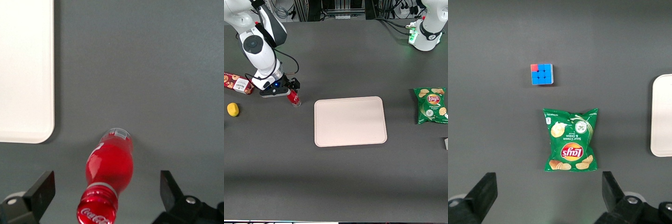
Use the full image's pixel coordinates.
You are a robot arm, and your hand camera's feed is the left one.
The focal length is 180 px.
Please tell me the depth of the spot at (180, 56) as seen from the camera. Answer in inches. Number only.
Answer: 11.1
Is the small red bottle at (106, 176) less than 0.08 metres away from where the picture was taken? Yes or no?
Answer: no
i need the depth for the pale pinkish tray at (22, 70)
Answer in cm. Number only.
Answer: 30.0
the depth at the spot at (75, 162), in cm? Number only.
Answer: 31.3
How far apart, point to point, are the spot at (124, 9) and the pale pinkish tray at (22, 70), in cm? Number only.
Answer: 19.3
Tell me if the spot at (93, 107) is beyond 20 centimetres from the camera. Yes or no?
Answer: yes
